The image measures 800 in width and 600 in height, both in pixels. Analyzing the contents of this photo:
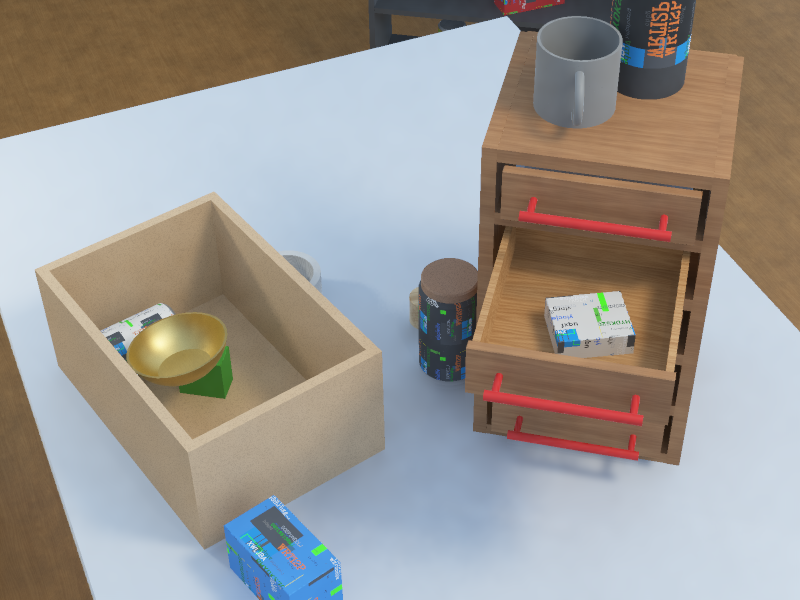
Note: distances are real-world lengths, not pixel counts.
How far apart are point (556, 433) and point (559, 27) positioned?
50.3 cm

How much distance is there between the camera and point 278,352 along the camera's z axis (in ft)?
6.245

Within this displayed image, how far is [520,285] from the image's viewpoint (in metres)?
1.590

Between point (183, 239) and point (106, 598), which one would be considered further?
point (183, 239)

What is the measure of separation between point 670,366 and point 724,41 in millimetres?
2608

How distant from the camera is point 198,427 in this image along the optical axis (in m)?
1.805

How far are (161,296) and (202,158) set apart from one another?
1.240 ft

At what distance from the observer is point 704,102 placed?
1.557 metres

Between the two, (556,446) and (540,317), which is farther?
(556,446)

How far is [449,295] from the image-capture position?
176.0 centimetres

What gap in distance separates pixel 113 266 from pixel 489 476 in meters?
0.552

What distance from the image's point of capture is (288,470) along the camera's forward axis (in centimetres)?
168.1

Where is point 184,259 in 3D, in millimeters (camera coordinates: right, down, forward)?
(-288, -54, 1909)

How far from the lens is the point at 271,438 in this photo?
64.07 inches

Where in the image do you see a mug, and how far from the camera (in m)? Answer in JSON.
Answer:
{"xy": [577, 81], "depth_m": 1.463}

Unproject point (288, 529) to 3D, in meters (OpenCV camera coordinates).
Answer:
(-0.124, 0.255, 1.588)

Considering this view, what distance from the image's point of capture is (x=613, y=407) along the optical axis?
143.4 centimetres

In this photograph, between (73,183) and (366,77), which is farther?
(366,77)

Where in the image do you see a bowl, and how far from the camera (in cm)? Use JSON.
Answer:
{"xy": [178, 348], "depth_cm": 181.5}
